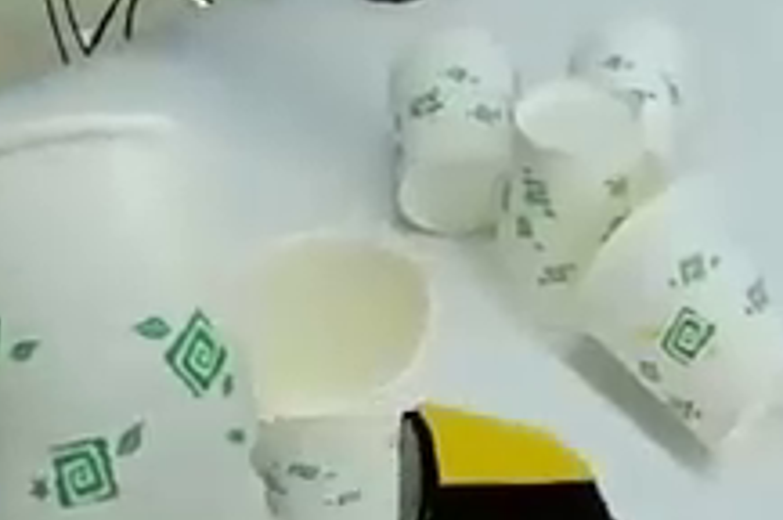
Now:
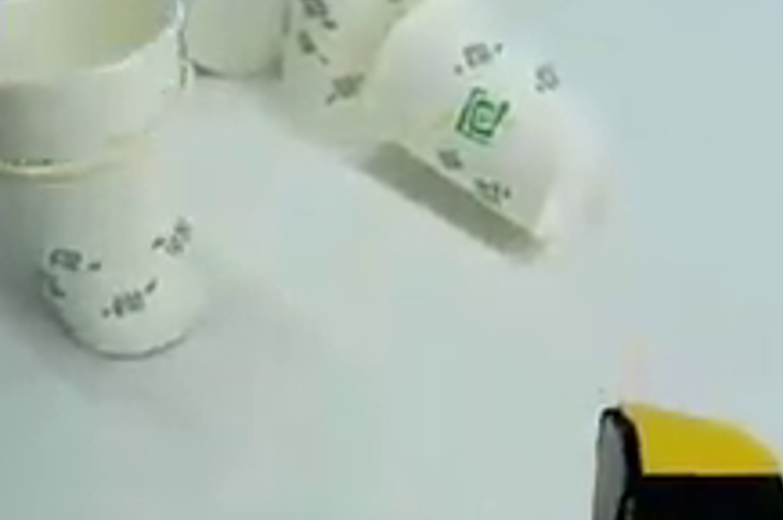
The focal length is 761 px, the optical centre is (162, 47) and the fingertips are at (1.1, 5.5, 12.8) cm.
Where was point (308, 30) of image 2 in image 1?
[527, 215]
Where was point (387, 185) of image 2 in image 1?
[587, 382]
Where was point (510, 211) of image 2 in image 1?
[700, 431]
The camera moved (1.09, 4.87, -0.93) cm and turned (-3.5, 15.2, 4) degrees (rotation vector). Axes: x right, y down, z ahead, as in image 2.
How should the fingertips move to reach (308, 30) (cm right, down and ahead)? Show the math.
Match in image 1: (527, 215)
Lens distortion: too large to triangulate
Depth ~ 32.0 cm
Right of the camera = (x - centre x) * depth / focal length = (308 - 162) * 32.0 / 761 = 6.1 cm
Down from the camera = (y - centre y) * depth / focal length = (30 - 47) * 32.0 / 761 = -0.7 cm
From the fingertips = (right, down, depth) - fingertips = (6.1, -0.7, 32.0) - (1.1, 5.5, 12.8) = (5.0, -6.2, 19.2) cm
Would the fingertips close on that exact spot? no
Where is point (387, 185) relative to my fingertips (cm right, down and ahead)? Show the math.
Match in image 1: (587, 382)
Lens distortion: too large to triangulate
Depth ~ 30.2 cm
Right of the camera ~ 9.4 cm
Down from the camera ~ 5.7 cm
From the fingertips = (right, down, depth) - fingertips = (9.4, 5.7, 30.2) - (1.1, 5.5, 12.8) = (8.3, 0.2, 17.4) cm
Would the fingertips close on that exact spot? no
